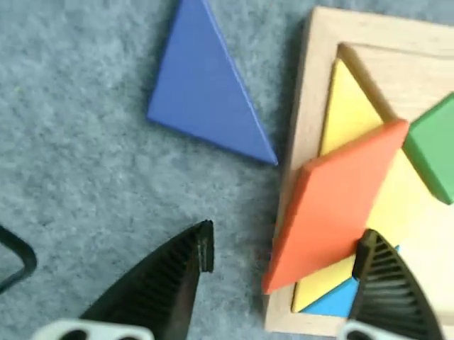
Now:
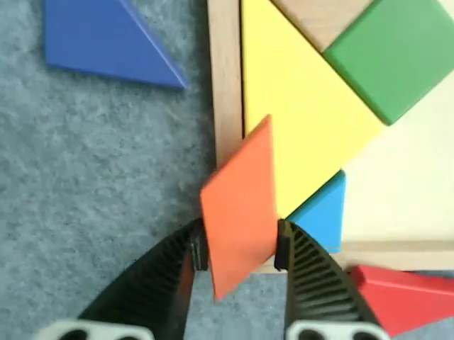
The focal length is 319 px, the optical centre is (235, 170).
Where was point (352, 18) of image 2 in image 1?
[432, 105]
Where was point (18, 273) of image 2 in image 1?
[45, 309]
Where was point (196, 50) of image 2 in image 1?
[278, 111]
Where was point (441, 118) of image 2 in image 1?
out of view
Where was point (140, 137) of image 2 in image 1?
[206, 186]
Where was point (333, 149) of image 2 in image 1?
[396, 220]
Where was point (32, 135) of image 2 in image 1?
[96, 170]
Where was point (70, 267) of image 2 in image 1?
hidden
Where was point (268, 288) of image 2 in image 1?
out of view
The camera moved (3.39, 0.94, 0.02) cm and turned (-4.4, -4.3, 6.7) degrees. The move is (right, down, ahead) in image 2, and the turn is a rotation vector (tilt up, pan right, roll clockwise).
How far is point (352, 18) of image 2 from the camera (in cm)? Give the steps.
Match in image 1: (432, 105)
Lens distortion: small
Without the rotation = (432, 105) rotated by (4.4, 4.3, -6.7) degrees = (460, 49)
Disparity in x = 460 − 352 = 108 px
Pixels from centre = 460 − 235 = 225 px
Depth = (focal length × move right − pixels from centre × move ahead) ÷ disparity = (319 × 3.39 − 225 × 0.02) ÷ 108 = (1081.41 − 4.5) ÷ 108 = 1076.91 ÷ 108 = 10.0 cm
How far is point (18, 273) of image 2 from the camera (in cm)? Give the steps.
Match in image 1: (45, 309)
Lens distortion: small
Without the rotation = (45, 309) rotated by (4.4, 4.3, -6.7) degrees = (96, 294)
Disparity in x = 96 − 18 = 78 px
Pixels from centre = 96 − 235 = -139 px
Depth = (focal length × move right − pixels from centre × move ahead) ÷ disparity = (319 × 3.39 − (-139) × 0.02) ÷ 78 = (1081.41 − (-2.78)) ÷ 78 = 1084.19 ÷ 78 = 13.9 cm
